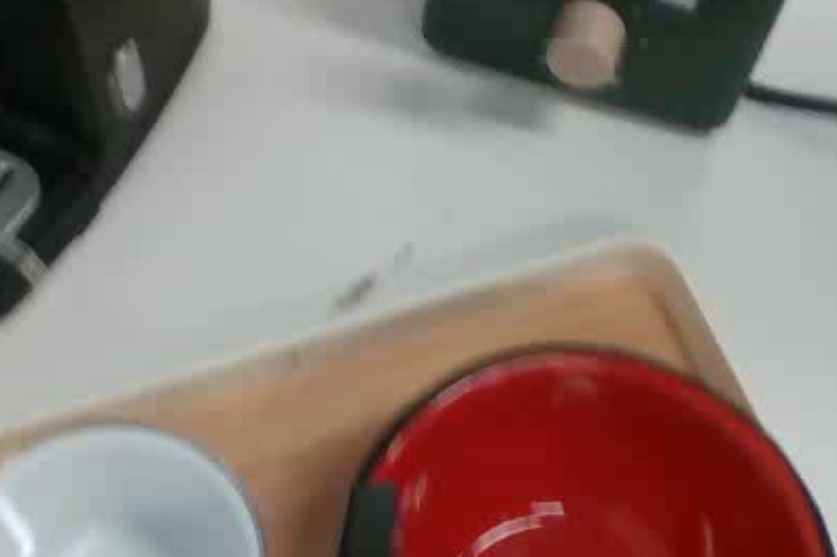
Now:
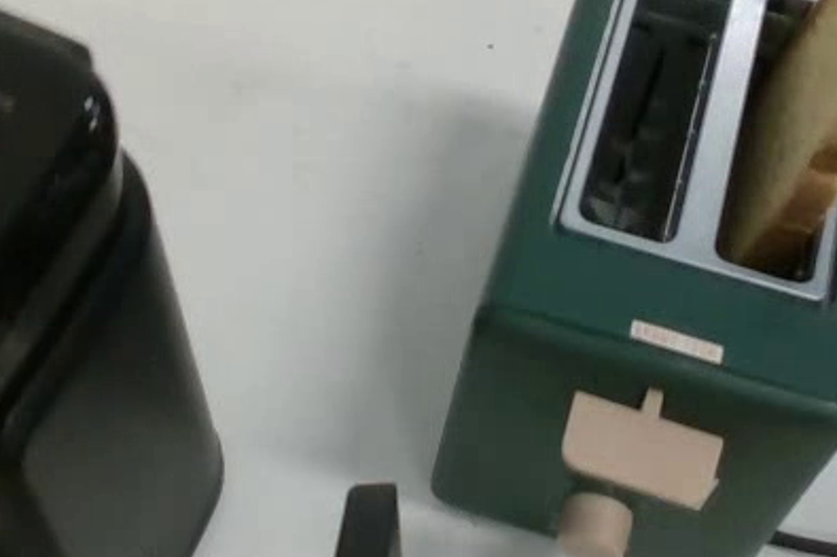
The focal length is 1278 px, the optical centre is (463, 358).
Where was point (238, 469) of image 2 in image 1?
[225, 16]
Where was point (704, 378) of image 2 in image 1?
out of view
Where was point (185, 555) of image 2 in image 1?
[173, 78]
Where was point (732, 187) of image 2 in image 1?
out of view
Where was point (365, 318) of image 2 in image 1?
out of view
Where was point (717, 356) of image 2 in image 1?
out of view
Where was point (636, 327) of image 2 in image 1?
out of view
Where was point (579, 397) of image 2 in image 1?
out of view
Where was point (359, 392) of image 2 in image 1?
out of view
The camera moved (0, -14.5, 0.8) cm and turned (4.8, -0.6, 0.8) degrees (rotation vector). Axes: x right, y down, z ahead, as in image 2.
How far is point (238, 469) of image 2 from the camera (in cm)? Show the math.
Same point in image 1: (225, 16)
Lens distortion: small
With the camera's turn undone = (225, 16) rotated by (-4.8, 0.6, -0.8) degrees = (239, 132)
Shift in y = 132 - 469 = -337 px
Pixels from centre = 132 - 358 = -226 px
Depth = (focal length * move down - pixels from centre * move ahead) / shift = (1278 * (-14.5) - (-226) * 0.8) / (-337) = (-18531 - (-180.8)) / (-337) = -18350.2 / (-337) = 54.5 cm
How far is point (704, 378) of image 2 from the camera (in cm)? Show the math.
Same point in image 1: out of view, so can't triangulate
Depth: about 40.8 cm
